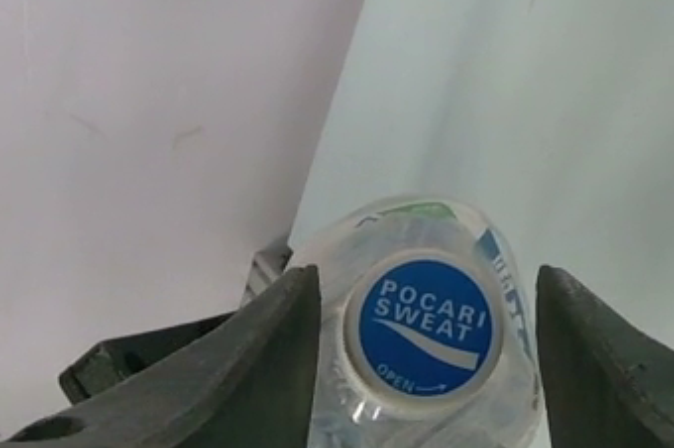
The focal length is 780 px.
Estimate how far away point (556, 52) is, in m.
0.55
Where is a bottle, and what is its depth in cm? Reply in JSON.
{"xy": [427, 391], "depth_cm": 14.4}
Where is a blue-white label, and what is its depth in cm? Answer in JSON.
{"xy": [427, 326], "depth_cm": 14.4}
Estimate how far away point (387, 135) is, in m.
0.71
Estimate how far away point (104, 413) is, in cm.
8.0
